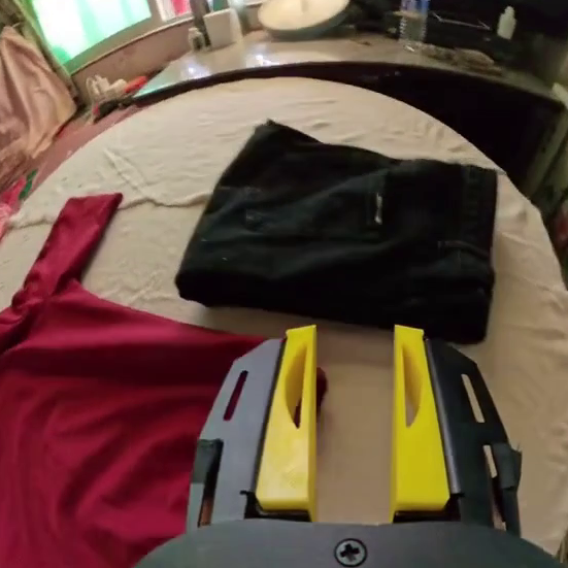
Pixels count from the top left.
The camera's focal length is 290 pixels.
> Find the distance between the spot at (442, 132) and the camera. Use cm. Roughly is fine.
42 cm
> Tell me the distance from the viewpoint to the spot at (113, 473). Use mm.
226 mm
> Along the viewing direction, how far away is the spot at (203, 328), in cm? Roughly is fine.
28 cm
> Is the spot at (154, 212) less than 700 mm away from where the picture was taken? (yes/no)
yes
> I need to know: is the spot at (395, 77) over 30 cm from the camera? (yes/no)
yes
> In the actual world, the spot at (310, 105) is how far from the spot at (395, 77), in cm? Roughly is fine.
26 cm
